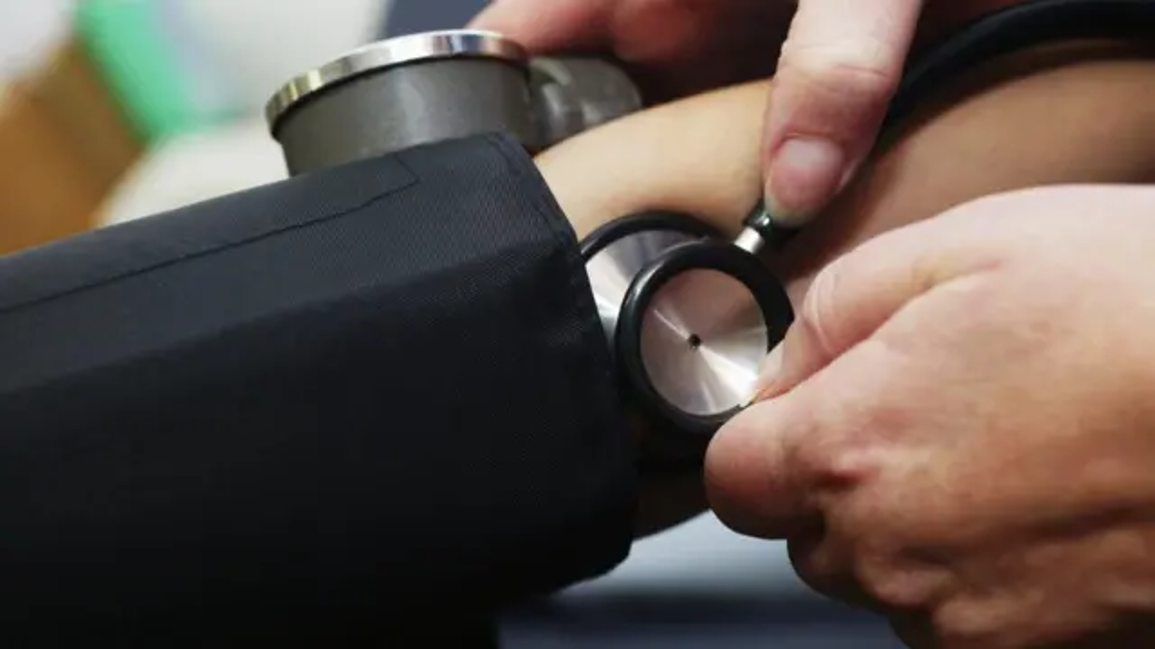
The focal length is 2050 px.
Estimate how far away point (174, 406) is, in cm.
40.1
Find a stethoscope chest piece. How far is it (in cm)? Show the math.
Location: (684, 319)
Endpoints: (639, 215), (728, 419)
Span in pixels = √((728 - 639)² + (419 - 215)²) = 223 px
Physical span ≈ 4.8 cm
Distance from the camera = focal length × physical span / span in pixels = 2050 × 4.8 / 223 = 44.1 cm
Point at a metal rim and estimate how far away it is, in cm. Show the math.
Location: (394, 58)
Endpoints: (266, 105), (515, 42)
Span in pixels = √((515 - 266)² + (105 - 42)²) = 257 px
Physical span ≈ 6.0 cm
Distance from the camera = focal length × physical span / span in pixels = 2050 × 6.0 / 257 = 47.9 cm
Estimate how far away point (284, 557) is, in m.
0.409
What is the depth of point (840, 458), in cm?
40.8
